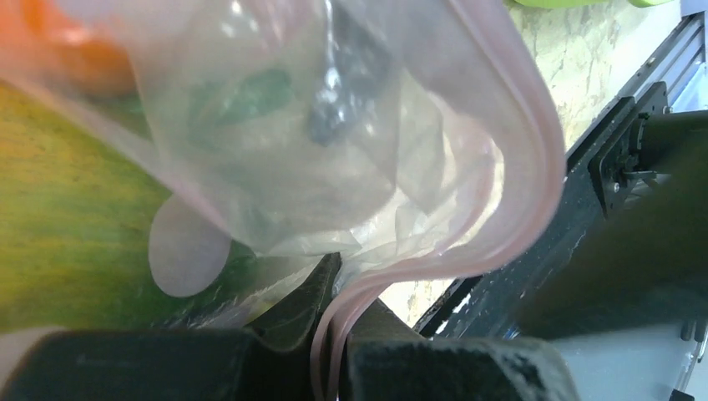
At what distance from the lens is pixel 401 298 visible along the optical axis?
21.4 centimetres

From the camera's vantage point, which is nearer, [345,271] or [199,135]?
[345,271]

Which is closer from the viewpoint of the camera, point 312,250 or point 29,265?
point 29,265

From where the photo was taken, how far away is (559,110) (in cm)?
30.6

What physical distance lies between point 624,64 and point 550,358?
468 millimetres

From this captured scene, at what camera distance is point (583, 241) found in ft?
1.11

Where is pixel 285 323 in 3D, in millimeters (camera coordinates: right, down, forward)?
(-16, 26, 78)

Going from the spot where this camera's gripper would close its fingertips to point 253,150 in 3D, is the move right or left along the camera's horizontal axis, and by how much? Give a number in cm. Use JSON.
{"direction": "left", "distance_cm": 3.9}

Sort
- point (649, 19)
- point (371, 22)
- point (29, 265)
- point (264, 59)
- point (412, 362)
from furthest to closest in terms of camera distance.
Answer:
point (649, 19) → point (371, 22) → point (264, 59) → point (29, 265) → point (412, 362)

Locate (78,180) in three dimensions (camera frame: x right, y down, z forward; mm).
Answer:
(-93, -7, 118)

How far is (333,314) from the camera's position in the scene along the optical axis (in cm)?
8.4

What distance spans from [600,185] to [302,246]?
312mm

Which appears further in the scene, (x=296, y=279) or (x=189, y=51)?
(x=296, y=279)

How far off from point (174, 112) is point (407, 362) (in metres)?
0.14

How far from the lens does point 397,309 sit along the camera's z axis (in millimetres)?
213

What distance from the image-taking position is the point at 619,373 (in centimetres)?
42.7

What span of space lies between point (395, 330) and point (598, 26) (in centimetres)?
39.1

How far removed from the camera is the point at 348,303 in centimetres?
9.1

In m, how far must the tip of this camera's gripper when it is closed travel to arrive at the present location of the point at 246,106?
0.08

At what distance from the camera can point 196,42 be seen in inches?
5.46

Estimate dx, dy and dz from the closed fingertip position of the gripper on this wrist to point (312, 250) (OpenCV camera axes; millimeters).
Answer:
(-15, -1, 27)

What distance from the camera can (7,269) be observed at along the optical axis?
11.0 centimetres

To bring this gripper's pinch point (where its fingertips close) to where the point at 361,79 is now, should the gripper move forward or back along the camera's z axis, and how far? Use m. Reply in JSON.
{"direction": "forward", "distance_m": 0.046}

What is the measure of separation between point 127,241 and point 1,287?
0.113 feet

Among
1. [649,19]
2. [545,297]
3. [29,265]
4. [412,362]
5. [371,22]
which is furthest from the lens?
[649,19]

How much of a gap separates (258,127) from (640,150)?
390 mm

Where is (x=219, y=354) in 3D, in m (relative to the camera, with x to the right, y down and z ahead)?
(-0.012, 0.013, 0.031)
